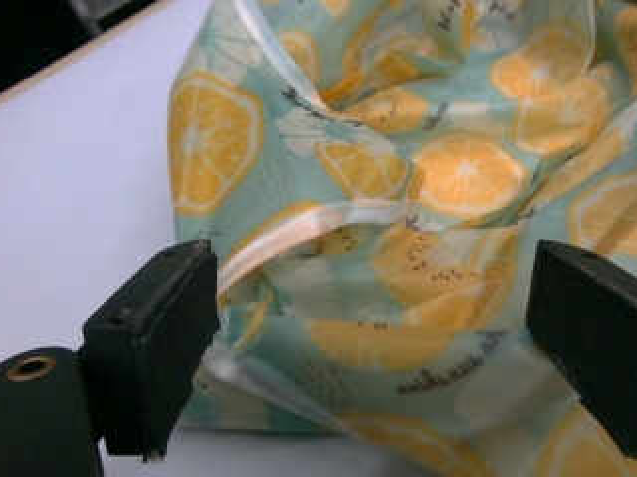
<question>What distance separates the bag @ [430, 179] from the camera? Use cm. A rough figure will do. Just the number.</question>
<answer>20</answer>
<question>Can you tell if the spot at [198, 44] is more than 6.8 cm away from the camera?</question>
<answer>yes</answer>
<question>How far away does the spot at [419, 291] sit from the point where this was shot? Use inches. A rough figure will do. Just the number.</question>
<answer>5</answer>
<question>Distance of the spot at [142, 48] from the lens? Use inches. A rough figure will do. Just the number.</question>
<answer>13</answer>
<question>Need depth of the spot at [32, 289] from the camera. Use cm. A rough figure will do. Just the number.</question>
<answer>21</answer>
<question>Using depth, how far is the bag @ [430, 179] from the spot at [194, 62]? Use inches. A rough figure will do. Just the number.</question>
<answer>4</answer>
